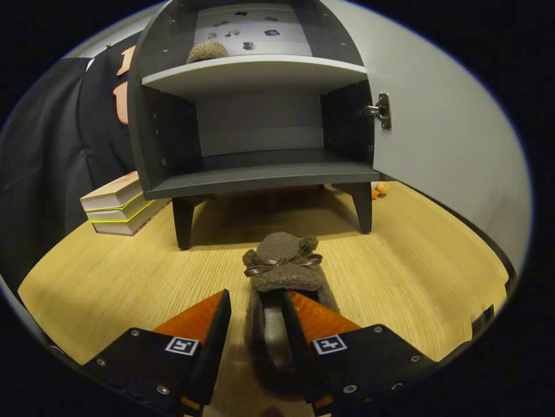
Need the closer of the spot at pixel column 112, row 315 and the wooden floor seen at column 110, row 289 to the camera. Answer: The spot at pixel column 112, row 315.
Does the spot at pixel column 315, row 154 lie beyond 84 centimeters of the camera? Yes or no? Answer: No.
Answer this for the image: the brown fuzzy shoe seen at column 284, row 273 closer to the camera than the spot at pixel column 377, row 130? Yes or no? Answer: Yes.
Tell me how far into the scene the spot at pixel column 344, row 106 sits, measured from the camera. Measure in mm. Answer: 309 millimeters.
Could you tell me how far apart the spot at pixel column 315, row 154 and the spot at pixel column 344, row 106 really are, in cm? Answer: 13.3 centimeters.
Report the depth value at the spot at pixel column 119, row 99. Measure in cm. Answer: 45.2 centimeters.
